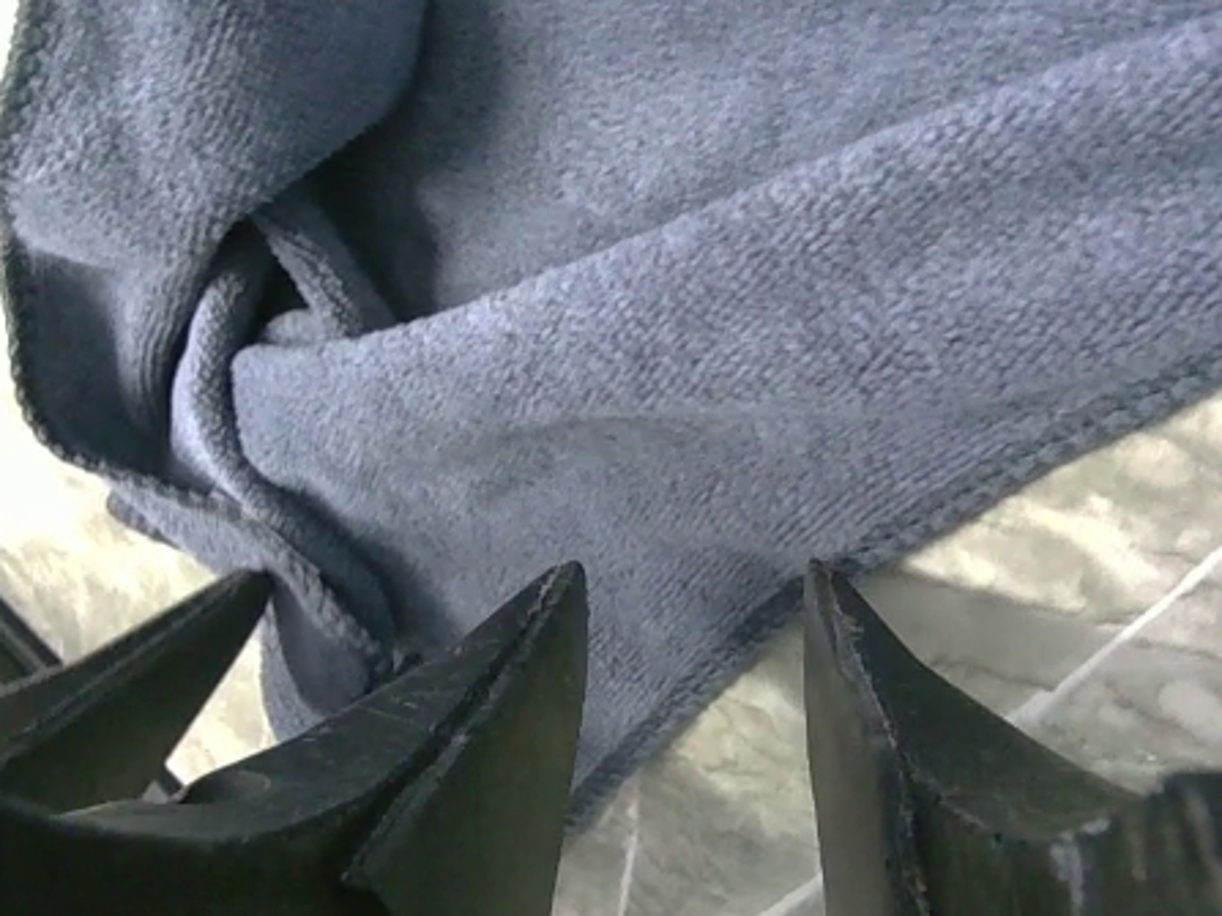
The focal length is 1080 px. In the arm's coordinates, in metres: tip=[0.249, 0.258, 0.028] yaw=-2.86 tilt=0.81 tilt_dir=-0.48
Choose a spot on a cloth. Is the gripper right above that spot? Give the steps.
Cloth: pixel (1174, 110)
Where the gripper would land: (742, 563)
Gap right in the image: about 0.054 m
Gap up in the image: about 0.065 m
Image right, in the arm's axes = (cos(yaw), sin(yaw)) = (cos(-2.86), sin(-2.86)) = (-0.961, -0.278)
Image up, in the arm's axes = (-sin(yaw), cos(yaw)) = (0.278, -0.961)
Move = gap right * image right + gap up * image up = 0.054 * (-0.961, -0.278) + 0.065 * (0.278, -0.961) = (-0.034, -0.077) m
New position = tip + move = (0.249, 0.258) + (-0.034, -0.077) = (0.215, 0.181) m
Distance to move = sqrt((-0.034)^2 + (-0.077)^2) = 0.084 m
Lined up (within 0.02 m)? 0.084 >= 0.02, so no
